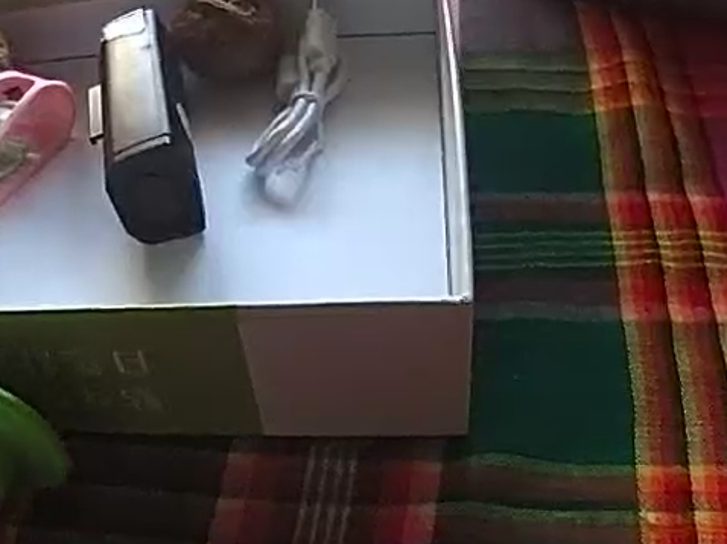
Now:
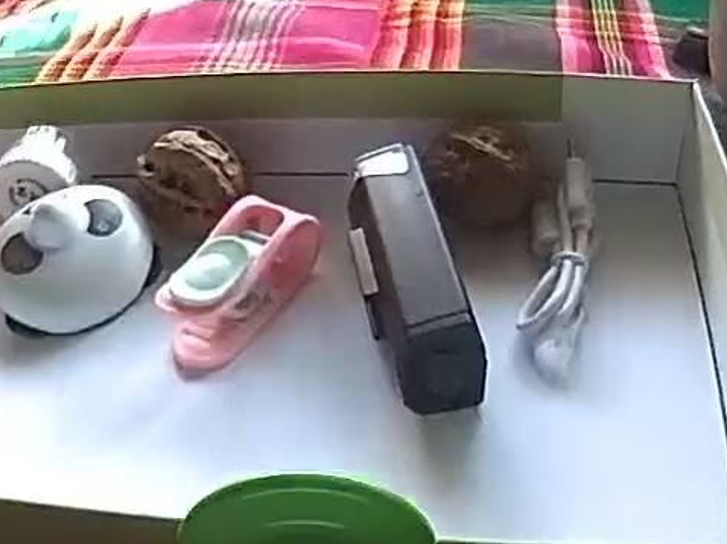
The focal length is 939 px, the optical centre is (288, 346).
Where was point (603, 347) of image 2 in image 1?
[337, 174]
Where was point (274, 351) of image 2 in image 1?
[27, 205]
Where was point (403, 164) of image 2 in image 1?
[140, 24]
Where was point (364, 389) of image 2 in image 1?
[98, 227]
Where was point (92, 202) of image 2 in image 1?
out of view
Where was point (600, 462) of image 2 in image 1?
[313, 272]
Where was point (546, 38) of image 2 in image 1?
out of view
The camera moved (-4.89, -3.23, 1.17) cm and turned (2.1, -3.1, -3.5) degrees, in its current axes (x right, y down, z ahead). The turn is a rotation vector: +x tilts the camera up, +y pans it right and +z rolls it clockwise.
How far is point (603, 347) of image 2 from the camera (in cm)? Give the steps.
Match in image 1: (337, 174)
Lens distortion: too large to triangulate
Depth by eye ≈ 21.2 cm
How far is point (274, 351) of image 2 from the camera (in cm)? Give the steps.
Match in image 1: (27, 205)
Lens distortion: too large to triangulate
Depth by eye ≈ 22.4 cm
